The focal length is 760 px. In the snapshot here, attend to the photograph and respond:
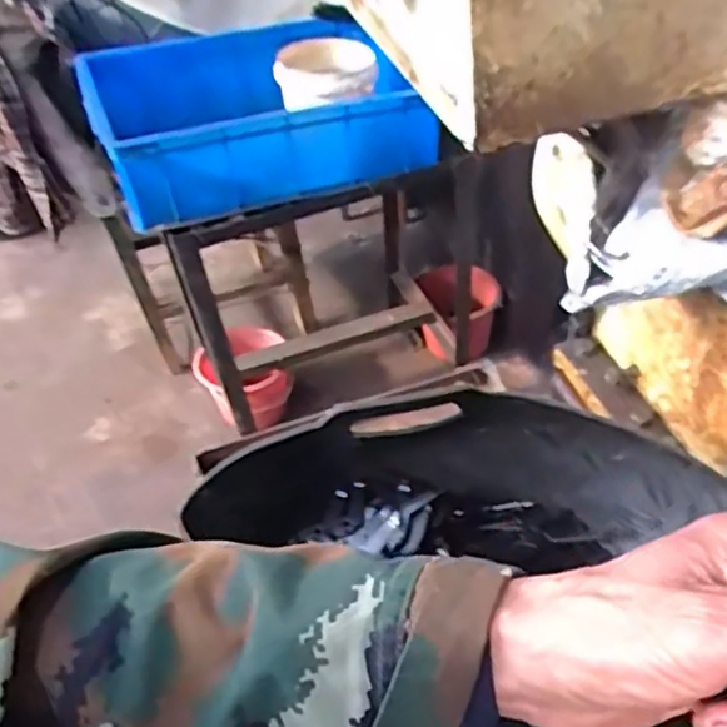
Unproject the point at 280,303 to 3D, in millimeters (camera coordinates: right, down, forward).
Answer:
(-211, -147, 2092)

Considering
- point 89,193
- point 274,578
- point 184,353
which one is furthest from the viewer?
point 184,353

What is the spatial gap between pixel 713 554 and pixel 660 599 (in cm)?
2.4

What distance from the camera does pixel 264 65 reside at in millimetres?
1498

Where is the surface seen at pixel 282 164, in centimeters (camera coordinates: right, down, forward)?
(-12.2, -30.5, 127.5)

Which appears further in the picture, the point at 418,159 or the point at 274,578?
the point at 418,159

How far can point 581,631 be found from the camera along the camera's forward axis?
0.22m

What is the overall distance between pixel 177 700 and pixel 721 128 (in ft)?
1.51

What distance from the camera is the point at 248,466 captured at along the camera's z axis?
647 millimetres

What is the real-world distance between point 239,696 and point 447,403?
402 millimetres

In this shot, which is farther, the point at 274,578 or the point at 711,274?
the point at 711,274

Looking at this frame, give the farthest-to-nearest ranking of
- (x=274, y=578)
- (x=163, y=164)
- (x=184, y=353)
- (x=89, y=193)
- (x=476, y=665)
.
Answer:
1. (x=184, y=353)
2. (x=89, y=193)
3. (x=163, y=164)
4. (x=274, y=578)
5. (x=476, y=665)

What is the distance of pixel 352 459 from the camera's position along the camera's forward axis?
669mm

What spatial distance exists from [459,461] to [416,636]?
44.0cm

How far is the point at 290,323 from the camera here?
2.16 m

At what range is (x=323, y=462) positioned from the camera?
665 millimetres

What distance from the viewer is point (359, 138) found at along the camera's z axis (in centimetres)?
128.8

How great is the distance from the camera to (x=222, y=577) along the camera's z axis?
0.29m

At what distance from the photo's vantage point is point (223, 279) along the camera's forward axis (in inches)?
105.51

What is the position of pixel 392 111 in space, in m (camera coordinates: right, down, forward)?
(0.051, -0.387, 1.265)

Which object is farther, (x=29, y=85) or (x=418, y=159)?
(x=29, y=85)

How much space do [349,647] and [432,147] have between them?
1.24 metres

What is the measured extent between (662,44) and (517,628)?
1.226 feet
